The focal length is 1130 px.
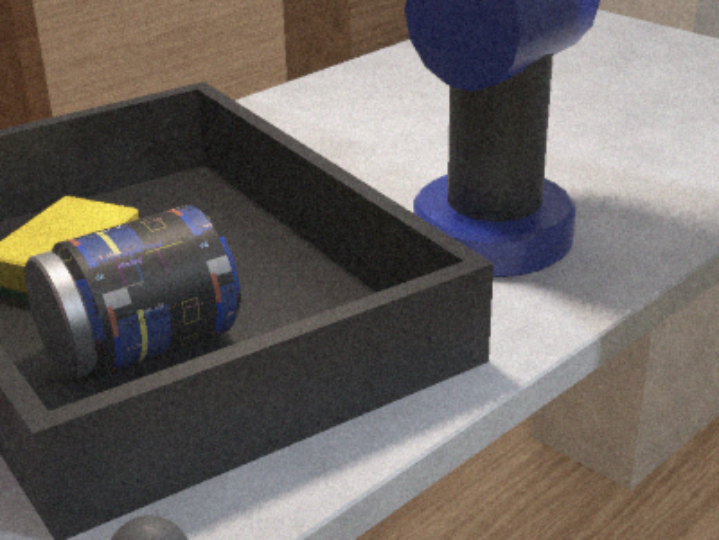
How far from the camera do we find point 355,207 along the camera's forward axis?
81.5 cm

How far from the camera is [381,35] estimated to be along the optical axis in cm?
235.0

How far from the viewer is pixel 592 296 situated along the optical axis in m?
0.820

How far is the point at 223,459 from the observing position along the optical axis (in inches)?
25.66

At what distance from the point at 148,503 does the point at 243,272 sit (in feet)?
0.846

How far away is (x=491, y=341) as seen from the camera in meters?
0.772

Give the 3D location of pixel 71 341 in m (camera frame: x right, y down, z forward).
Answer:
(-0.175, 0.043, 0.687)

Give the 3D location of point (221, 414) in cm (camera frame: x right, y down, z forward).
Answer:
(-7.8, 8.2, 63.7)

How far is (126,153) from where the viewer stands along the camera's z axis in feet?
3.200

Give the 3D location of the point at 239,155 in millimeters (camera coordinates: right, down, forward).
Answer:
(-100, -96, 955)

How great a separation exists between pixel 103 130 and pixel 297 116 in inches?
9.27

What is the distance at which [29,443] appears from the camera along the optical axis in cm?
58.6

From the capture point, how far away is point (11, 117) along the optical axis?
105.12 inches

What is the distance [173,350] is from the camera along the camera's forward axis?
76.5 cm

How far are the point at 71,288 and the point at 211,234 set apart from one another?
9.7 cm
